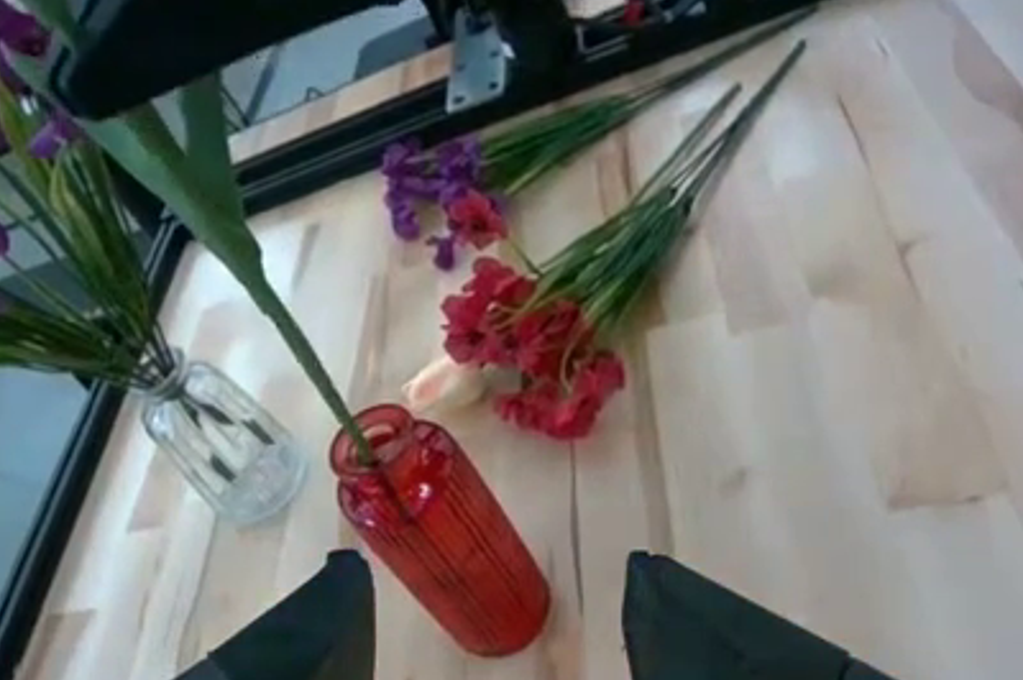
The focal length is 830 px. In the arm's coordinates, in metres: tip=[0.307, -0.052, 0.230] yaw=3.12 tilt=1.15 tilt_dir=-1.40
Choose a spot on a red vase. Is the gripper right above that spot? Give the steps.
Red vase: at (441, 530)
Spot straight below the gripper: below the picture
Offset right in the picture ≈ -0.067 m
Offset up in the picture ≈ 0.131 m
Picture right, in the arm's axes = (cos(yaw), sin(yaw)) = (cos(3.12), sin(3.12)) = (-1.000, 0.022)
Picture up, in the arm's axes = (-sin(yaw), cos(yaw)) = (-0.022, -1.000)
Move = offset right × picture right + offset up × picture up = -0.067 × (-1.000, 0.022) + 0.131 × (-0.022, -1.000) = (0.064, -0.132) m
Goal = tip + move = (0.307, -0.052) + (0.064, -0.132) = (0.371, -0.184) m
Distance to move = √(0.064² + (-0.132)²) = 0.147 m
Lined up (within 0.02 m)? 0.147 ≥ 0.02, so no
